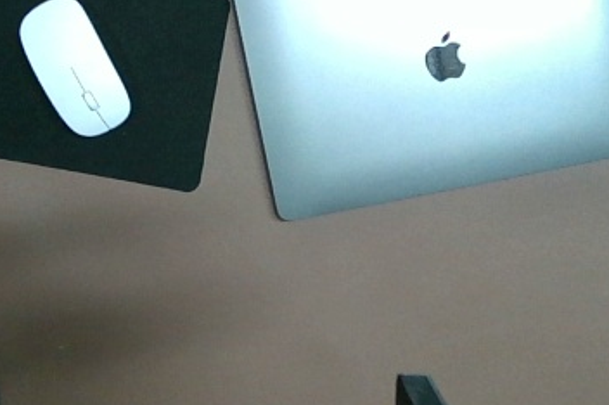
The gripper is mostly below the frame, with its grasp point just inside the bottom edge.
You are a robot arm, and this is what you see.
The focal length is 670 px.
**Question:** In the approach direction, what's the distance between the fingertips and the laptop lid (cm)? Roughly is fine. Just the number.
**Answer:** 37

**Question:** Determine the left-right offset of the laptop lid from the fingertips. I need it in cm. Roughly is fine.
**Answer:** 16 to the right

**Question:** Is the laptop lid higher or lower than the gripper's aim point in the wrist camera, and by what distance (cm)? Roughly is fine.
**Answer:** 10 up

